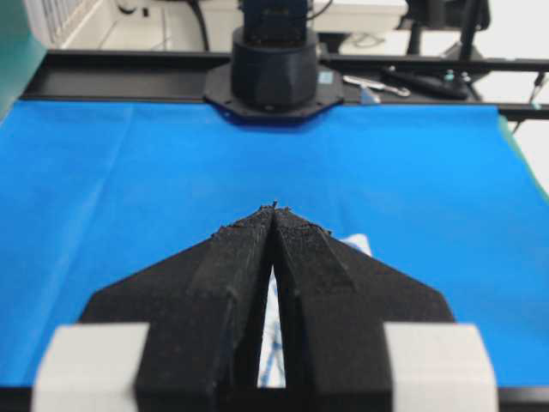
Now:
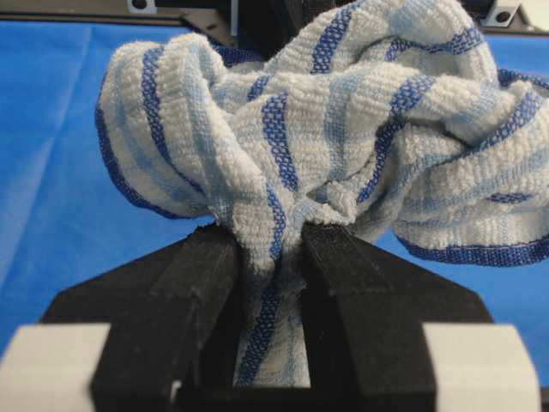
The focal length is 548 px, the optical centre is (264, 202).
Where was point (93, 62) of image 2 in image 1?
[134, 128]
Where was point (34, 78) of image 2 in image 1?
[89, 140]
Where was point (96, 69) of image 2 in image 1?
[137, 133]
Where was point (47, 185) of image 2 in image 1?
[100, 209]
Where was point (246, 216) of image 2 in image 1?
moved
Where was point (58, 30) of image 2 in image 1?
[107, 108]
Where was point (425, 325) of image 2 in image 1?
on the gripper
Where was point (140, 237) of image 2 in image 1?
[172, 242]
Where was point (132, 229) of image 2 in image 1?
[166, 237]
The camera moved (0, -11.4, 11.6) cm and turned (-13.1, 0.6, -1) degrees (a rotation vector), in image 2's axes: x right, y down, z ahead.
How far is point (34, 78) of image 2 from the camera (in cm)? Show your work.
Match in image 1: (89, 140)
Lens distortion: small
Corrected for the turn = (89, 140) rotated by (13.1, -0.6, 1) degrees = (75, 4)
Parallax in y = 4 - 78 = -74 px
Pixels from centre = 4 - 202 = -198 px
Depth = (focal length * move down - pixels from centre * move ahead) / parallax = (548 * (-11.4) - (-198) * 11.6) / (-74) = (-6247.2 - (-2296.8)) / (-74) = -3950.4 / (-74) = 53.4 cm
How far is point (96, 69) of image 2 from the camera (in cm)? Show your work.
Match in image 1: (137, 133)
Lens distortion: small
Corrected for the turn = (137, 133) rotated by (13.1, -0.6, 1) degrees = (126, -3)
Parallax in y = -3 - 69 = -72 px
Pixels from centre = -3 - 202 = -205 px
Depth = (focal length * move down - pixels from centre * move ahead) / parallax = (548 * (-11.4) - (-205) * 11.6) / (-72) = (-6247.2 - (-2378)) / (-72) = -3869.2 / (-72) = 53.7 cm
